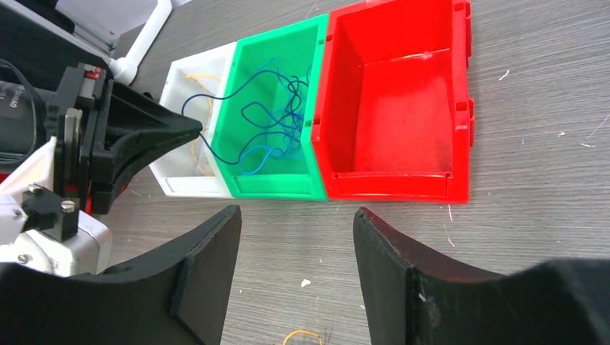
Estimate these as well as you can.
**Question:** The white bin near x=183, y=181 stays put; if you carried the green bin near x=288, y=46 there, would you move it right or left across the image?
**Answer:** left

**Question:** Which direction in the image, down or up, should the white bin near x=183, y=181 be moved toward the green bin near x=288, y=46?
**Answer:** up

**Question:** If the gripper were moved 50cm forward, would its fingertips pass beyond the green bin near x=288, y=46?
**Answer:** yes

